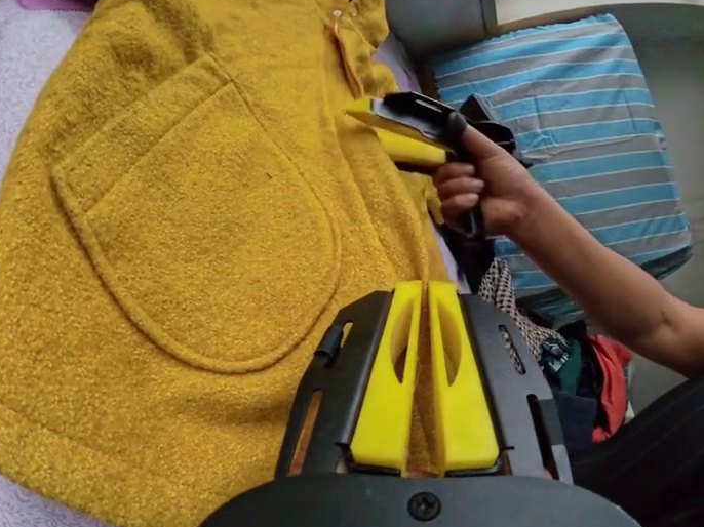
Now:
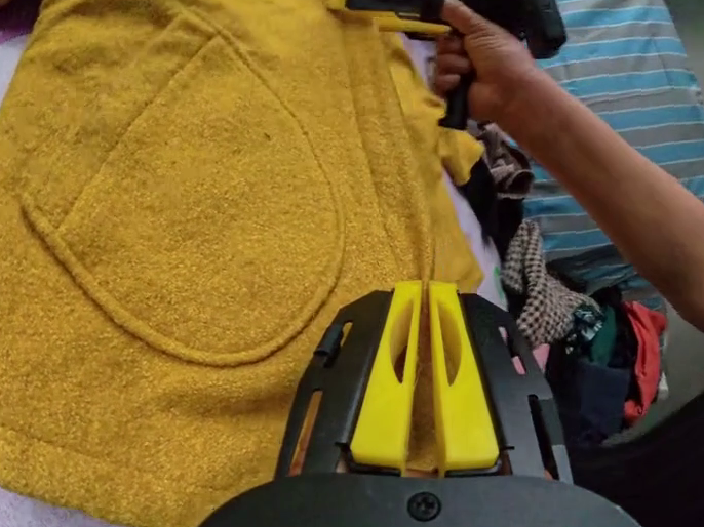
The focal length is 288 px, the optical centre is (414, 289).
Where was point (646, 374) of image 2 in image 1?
[612, 403]
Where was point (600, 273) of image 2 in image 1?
[564, 310]
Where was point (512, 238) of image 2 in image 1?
[484, 275]
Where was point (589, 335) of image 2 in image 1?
[556, 366]
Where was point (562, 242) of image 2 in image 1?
[529, 280]
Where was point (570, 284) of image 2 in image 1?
[536, 320]
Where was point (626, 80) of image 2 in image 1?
[594, 128]
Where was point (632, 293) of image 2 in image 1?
[597, 328]
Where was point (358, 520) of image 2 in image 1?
on the gripper
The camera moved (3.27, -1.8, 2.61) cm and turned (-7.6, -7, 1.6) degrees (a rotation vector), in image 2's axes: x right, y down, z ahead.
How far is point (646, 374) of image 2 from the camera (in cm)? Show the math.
Same point in image 1: (612, 403)
Lens distortion: too large to triangulate
Estimated depth ≈ 103.5 cm
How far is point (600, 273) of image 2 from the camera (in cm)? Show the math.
Same point in image 1: (564, 310)
Lens distortion: too large to triangulate
Estimated depth ≈ 124.4 cm
